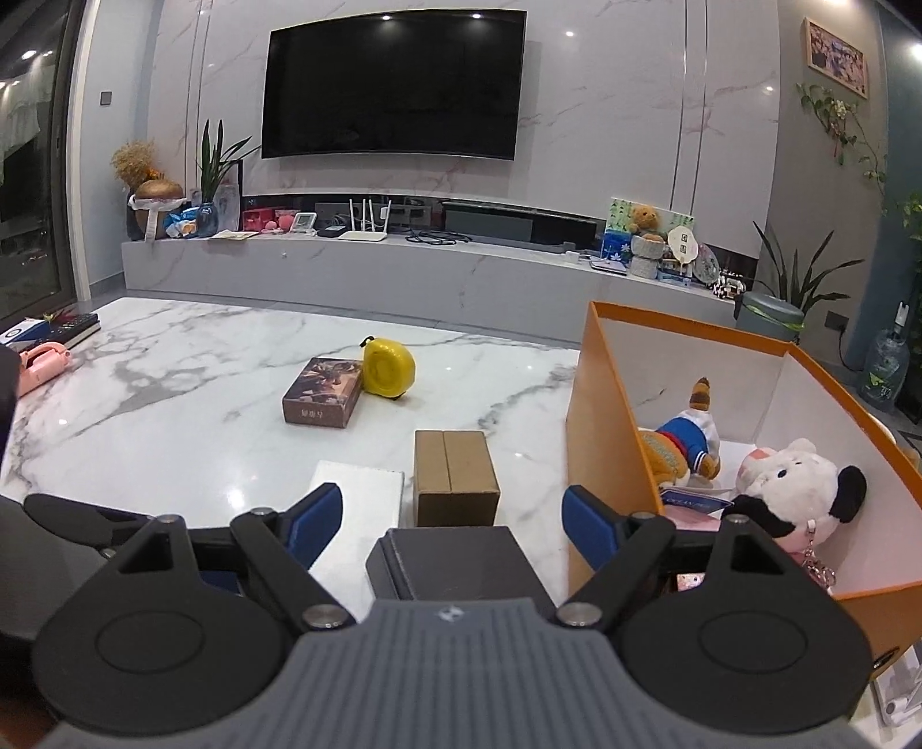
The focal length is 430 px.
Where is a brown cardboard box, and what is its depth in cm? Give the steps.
Location: (456, 490)
Opposite edges: (414, 479), (495, 479)
Apparent size = 495 - 414 = 81 px
Physical size: about 4.4 cm
Distance from the camera = focal length * physical size / apparent size = 430 * 4.4 / 81 = 23.4 cm
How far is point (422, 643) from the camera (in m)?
0.049
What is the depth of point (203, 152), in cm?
169.8
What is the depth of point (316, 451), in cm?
33.1
